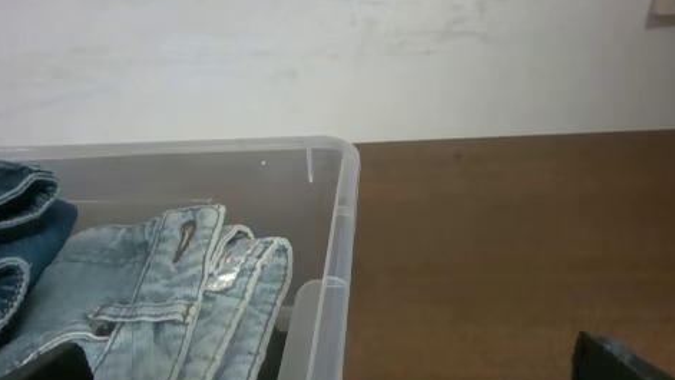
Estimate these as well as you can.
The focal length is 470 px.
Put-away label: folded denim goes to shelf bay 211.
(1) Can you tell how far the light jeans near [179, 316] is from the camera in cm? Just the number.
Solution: 21.3
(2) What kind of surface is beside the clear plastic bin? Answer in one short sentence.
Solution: It is a plain brown surface that looks like wood.
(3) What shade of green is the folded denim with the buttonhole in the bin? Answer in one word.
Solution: Blue
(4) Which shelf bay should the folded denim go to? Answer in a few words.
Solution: Shelf bay 211
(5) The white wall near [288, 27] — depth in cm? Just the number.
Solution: 55.6
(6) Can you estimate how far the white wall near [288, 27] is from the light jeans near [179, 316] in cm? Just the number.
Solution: 42.7
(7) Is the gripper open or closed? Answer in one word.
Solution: Open
